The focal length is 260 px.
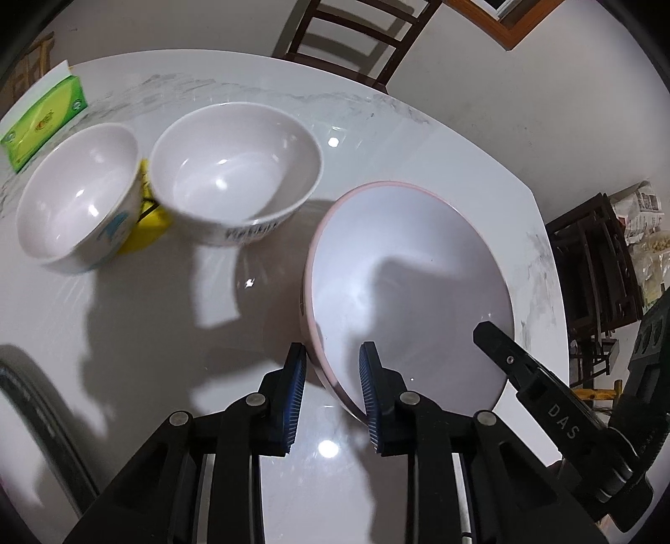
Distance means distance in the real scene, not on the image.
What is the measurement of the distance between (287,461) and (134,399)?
11.6 centimetres

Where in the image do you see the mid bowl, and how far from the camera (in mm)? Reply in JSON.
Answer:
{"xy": [236, 167], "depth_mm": 199}

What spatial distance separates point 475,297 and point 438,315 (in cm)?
3.3

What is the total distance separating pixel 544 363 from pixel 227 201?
1.569ft

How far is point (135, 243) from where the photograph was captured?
0.501ft

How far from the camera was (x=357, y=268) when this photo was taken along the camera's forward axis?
0.181 m

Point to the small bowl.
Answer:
(79, 193)

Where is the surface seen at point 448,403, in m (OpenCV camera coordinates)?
(0.074, 0.077, 0.143)

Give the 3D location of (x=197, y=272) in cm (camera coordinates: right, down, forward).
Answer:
(-9.8, -0.9, 16.7)

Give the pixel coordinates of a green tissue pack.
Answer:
[43, 117]

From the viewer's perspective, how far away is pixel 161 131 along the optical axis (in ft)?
0.610

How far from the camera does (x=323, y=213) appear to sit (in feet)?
0.726

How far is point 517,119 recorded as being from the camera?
0.793 meters

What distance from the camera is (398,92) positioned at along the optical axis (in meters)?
0.800

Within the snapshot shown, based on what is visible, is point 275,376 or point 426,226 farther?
point 426,226

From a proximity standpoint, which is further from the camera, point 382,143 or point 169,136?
point 382,143

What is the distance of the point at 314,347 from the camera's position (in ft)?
0.321

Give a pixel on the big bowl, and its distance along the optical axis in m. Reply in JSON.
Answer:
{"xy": [401, 275], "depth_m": 0.194}

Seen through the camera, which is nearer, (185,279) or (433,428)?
(433,428)

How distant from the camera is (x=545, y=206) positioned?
52.67 inches

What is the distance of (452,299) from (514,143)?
1.334 metres
